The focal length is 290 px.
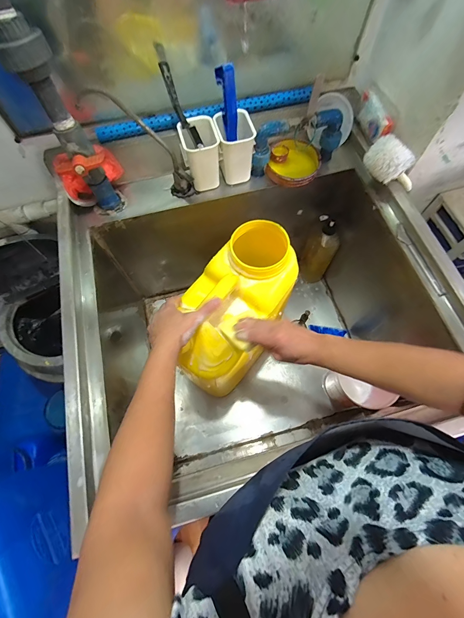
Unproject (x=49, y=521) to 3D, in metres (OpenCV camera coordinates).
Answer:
(-0.376, 0.438, 0.593)

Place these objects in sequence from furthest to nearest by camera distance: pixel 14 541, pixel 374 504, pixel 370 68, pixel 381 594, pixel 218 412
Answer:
pixel 218 412 → pixel 370 68 → pixel 14 541 → pixel 374 504 → pixel 381 594

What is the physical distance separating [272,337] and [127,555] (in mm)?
315

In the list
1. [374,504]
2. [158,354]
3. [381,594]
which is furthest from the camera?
[158,354]

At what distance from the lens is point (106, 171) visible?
61.2 cm

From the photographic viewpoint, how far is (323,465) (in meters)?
0.270

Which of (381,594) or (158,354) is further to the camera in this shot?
(158,354)

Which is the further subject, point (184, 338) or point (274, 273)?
point (274, 273)

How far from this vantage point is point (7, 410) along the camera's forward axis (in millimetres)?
1191

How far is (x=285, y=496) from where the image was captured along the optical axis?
23.8 cm

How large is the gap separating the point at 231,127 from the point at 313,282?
1.963 ft

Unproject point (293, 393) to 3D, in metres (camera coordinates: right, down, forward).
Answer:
(0.185, 0.257, 0.873)

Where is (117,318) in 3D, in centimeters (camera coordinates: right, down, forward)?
(-41.6, 3.6, 105.3)

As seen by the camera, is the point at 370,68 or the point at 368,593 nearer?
the point at 368,593

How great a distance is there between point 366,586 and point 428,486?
0.088m

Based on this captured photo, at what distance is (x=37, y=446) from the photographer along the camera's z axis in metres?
0.940

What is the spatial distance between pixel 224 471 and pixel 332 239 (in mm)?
656

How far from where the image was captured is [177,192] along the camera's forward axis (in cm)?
65.1

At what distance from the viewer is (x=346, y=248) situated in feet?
2.874

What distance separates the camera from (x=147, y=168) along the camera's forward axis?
26.30 inches

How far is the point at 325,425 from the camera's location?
0.824m

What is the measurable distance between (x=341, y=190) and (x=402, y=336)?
0.390 m

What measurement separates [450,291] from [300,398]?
1.615 ft
